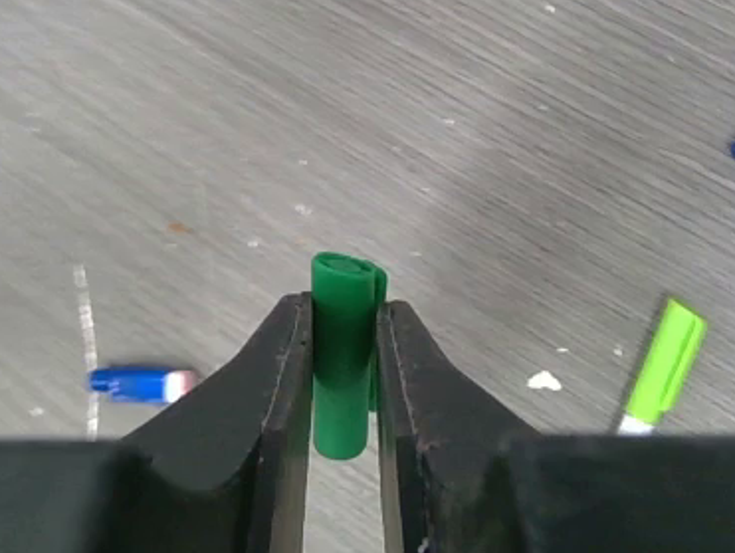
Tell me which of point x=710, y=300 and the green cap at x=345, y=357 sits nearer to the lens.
The green cap at x=345, y=357
